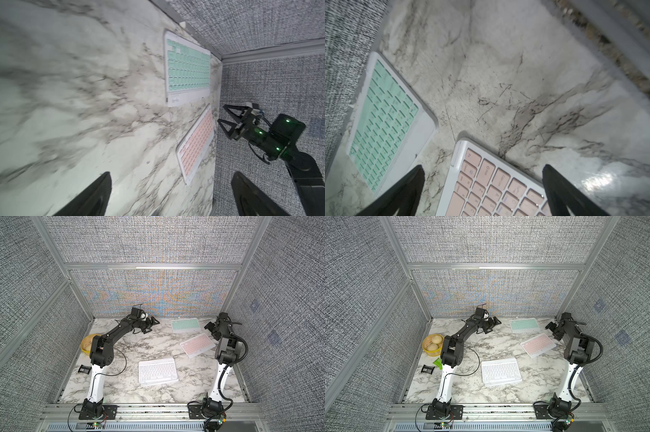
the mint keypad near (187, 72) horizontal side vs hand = right
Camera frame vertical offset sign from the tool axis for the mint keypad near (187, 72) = up
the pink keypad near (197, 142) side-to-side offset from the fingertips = right: 4 inches
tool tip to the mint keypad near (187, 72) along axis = 11 inches
